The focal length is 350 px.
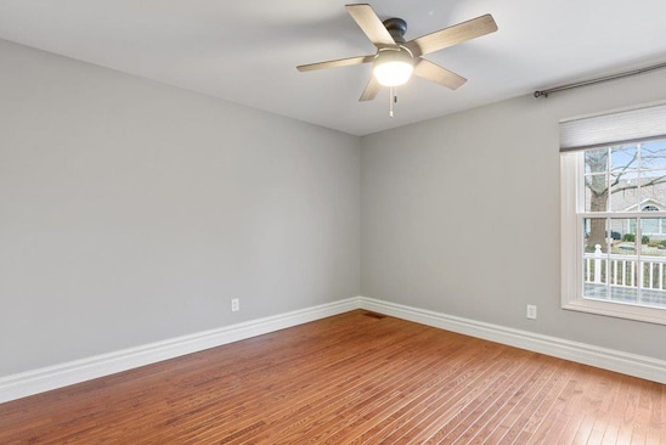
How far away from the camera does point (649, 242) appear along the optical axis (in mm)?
2822

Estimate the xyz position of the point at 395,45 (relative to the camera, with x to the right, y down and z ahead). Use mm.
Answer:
(372, -1048, 2036)

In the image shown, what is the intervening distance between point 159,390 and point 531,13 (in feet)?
11.8

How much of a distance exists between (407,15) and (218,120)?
216cm

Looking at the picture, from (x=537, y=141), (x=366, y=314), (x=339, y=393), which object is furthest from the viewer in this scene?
(x=366, y=314)

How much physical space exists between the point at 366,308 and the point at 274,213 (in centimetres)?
198

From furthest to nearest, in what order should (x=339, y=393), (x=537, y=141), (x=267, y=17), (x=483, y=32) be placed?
(x=537, y=141) → (x=339, y=393) → (x=267, y=17) → (x=483, y=32)

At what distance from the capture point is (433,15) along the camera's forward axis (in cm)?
212

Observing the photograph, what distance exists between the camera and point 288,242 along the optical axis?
4.16 metres

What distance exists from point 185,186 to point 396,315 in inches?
117

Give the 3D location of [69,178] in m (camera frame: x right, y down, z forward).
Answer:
(-2.02, -0.34, 2.70)

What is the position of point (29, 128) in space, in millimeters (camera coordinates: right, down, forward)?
(-2185, -680, 2530)

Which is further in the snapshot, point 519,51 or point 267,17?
point 519,51

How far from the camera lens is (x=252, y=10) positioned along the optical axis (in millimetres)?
2089

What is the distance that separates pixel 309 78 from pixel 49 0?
1.76 metres

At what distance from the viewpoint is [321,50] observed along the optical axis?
2.55m

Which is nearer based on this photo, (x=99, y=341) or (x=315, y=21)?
(x=315, y=21)

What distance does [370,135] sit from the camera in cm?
486

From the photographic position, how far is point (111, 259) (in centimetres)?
288

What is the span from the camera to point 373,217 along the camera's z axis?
191 inches

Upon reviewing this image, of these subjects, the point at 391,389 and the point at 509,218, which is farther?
the point at 509,218

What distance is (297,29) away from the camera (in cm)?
228

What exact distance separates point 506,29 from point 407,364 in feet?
8.83
